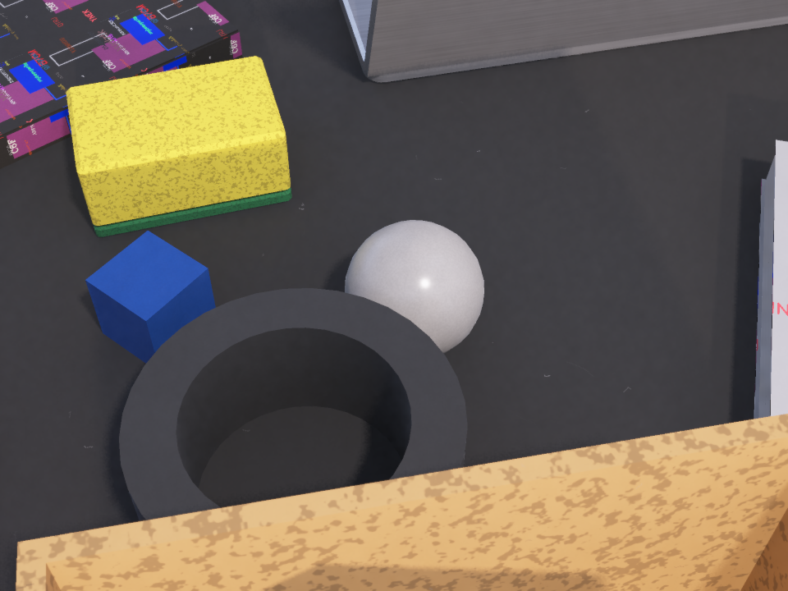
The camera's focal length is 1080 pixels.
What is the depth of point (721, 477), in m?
0.27
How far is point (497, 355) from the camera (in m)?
0.43
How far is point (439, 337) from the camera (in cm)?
39.6
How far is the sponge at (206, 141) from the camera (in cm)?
44.0
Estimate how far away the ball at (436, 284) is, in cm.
40.2
